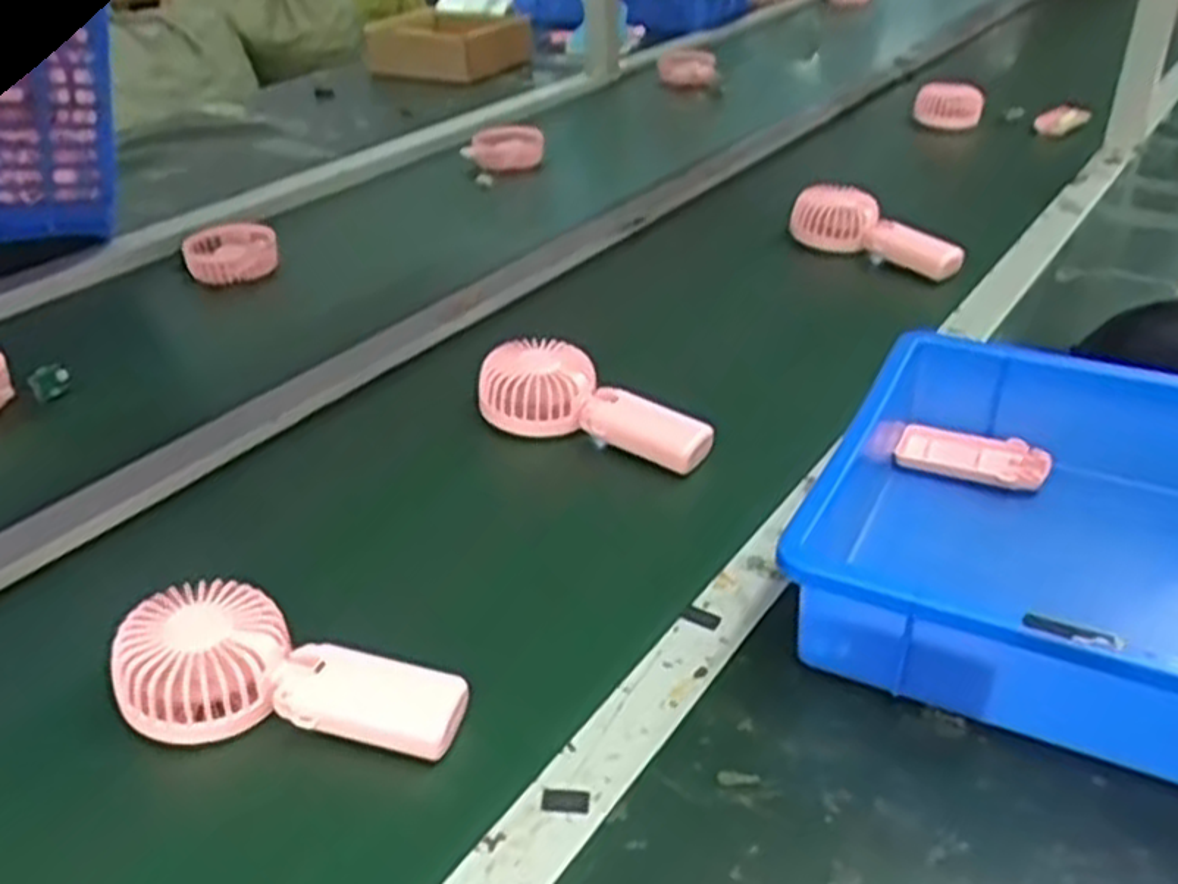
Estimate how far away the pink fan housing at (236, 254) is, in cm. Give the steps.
Opposite edges: (183, 261), (278, 246)
True span ≈ 9.7 cm
Span in the image = sqrt((278 - 183)^2 + (261 - 246)^2) = 96 px
Focal length ≈ 1060 px
Distance = focal length * true span / span in the image = 1060 * 9.7 / 96 = 107.1 cm
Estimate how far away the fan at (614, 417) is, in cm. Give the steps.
Opposite edges: (477, 374), (713, 429)
True span ≈ 18.3 cm
Span in the image = sqrt((713 - 477)^2 + (429 - 374)^2) = 242 px
Distance = focal length * true span / span in the image = 1060 * 18.3 / 242 = 80.2 cm
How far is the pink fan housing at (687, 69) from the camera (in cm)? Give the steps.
Opposite edges: (656, 70), (716, 67)
True span ≈ 9.5 cm
Span in the image = sqrt((716 - 656)^2 + (70 - 67)^2) = 60 px
Distance = focal length * true span / span in the image = 1060 * 9.5 / 60 = 167.8 cm
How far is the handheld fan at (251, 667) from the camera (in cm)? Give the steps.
Opposite edges: (109, 660), (468, 684)
True span ≈ 18.7 cm
Span in the image = sqrt((468 - 109)^2 + (684 - 660)^2) = 360 px
Distance = focal length * true span / span in the image = 1060 * 18.7 / 360 = 55.1 cm
